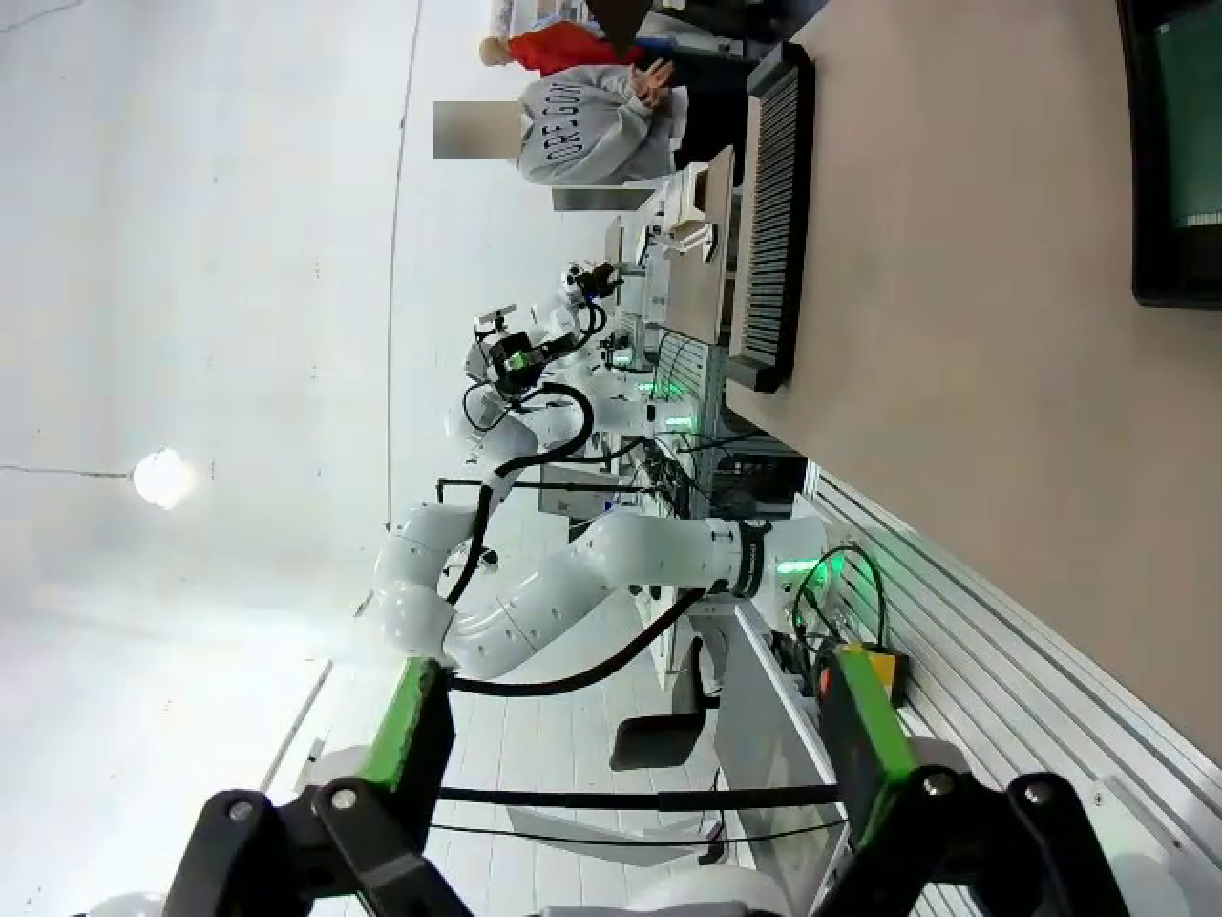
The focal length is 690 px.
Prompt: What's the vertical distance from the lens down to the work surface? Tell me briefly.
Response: The camera is at 31.2cm.

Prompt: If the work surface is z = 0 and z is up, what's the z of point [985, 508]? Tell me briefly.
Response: Its height is 0.0cm.

